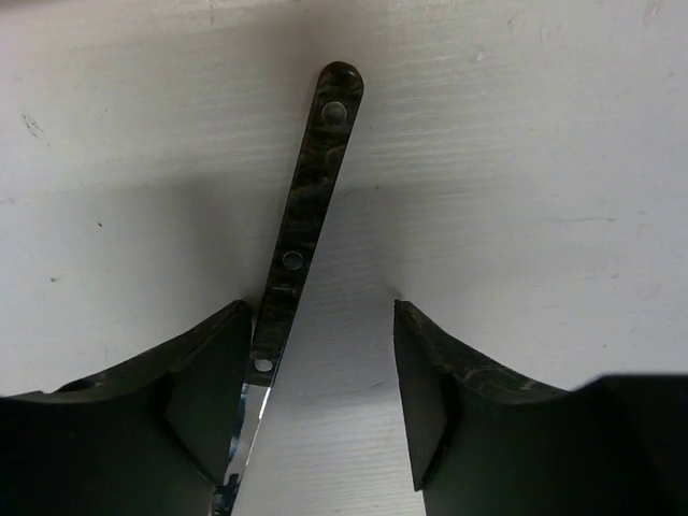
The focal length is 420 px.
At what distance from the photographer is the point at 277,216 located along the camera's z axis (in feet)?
0.434

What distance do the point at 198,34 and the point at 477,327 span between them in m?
0.134

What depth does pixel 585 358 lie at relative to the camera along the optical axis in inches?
6.84

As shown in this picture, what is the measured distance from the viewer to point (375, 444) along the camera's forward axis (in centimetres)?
19.5

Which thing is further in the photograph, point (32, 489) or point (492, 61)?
point (492, 61)

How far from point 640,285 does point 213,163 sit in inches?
6.19

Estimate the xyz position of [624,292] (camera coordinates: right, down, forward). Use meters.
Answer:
(0.108, 0.012, 0.157)

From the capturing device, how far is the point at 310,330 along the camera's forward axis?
0.516ft

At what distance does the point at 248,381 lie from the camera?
0.159 metres

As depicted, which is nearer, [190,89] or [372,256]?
[190,89]

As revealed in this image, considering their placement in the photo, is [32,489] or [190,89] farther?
[190,89]

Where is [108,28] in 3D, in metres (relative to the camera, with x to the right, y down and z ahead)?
(-0.057, -0.058, 0.104)

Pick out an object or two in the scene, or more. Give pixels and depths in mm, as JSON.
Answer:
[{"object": "dark-handled utensil", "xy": [304, 215], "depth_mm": 126}, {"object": "table", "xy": [538, 161], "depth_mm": 128}]

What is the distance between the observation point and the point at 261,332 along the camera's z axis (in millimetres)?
148

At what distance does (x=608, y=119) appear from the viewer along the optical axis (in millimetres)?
123

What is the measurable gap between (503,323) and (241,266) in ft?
0.329

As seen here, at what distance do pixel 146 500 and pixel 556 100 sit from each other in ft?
0.455

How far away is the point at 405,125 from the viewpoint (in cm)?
12.1
